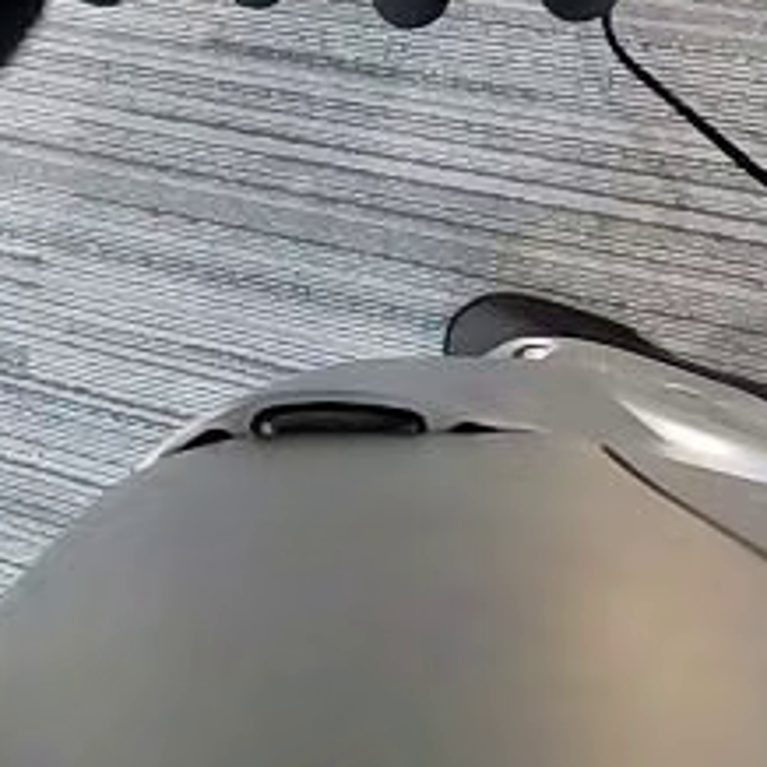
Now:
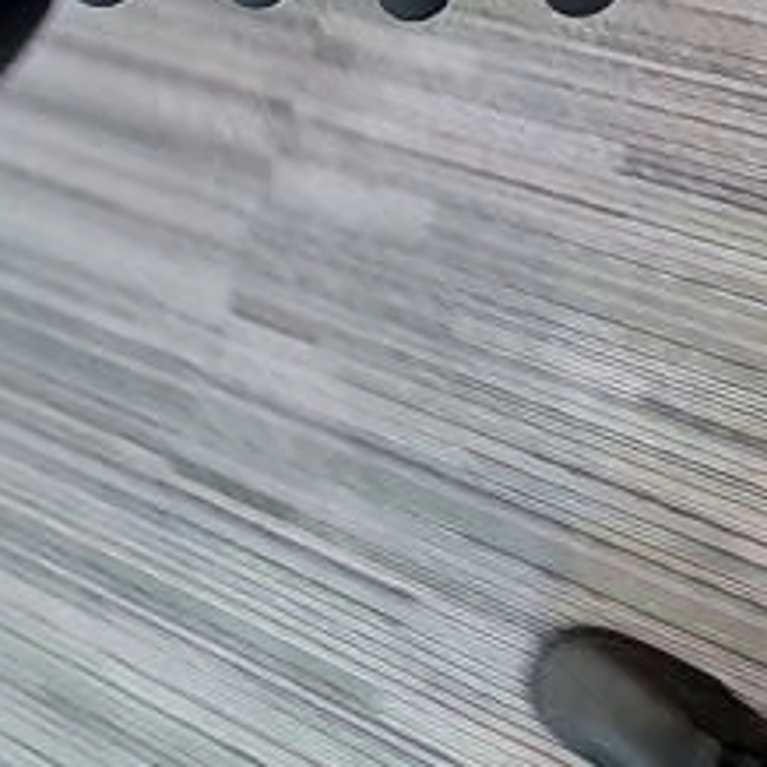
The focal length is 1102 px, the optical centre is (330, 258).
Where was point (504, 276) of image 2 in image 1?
out of view
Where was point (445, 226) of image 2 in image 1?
out of view
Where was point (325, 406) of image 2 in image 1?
out of view
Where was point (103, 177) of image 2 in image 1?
out of view
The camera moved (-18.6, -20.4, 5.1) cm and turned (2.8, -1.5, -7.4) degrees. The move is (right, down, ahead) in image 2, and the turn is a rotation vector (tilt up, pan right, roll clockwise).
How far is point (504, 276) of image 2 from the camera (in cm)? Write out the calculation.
In image 1: out of view, so can't triangulate
Depth by eye ~ 58.6 cm
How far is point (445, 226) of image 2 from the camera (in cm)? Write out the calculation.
In image 1: out of view, so can't triangulate
Depth by eye ~ 59.8 cm
